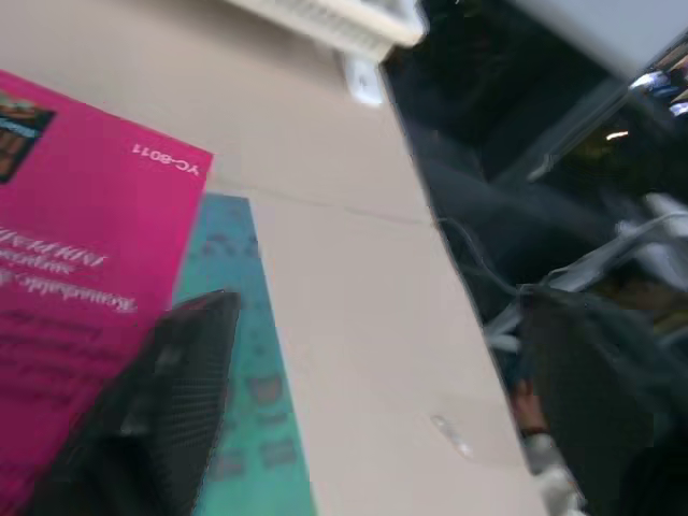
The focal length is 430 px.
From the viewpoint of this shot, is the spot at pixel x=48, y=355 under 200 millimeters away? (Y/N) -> Y
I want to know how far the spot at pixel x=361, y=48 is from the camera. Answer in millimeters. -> 375 millimeters
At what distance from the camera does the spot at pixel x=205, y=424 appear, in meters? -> 0.077 meters
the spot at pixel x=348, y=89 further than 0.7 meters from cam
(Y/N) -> N
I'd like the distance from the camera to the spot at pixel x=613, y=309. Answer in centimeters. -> 7.9 centimeters
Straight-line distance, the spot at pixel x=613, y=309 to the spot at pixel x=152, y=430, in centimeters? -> 8.2 centimeters
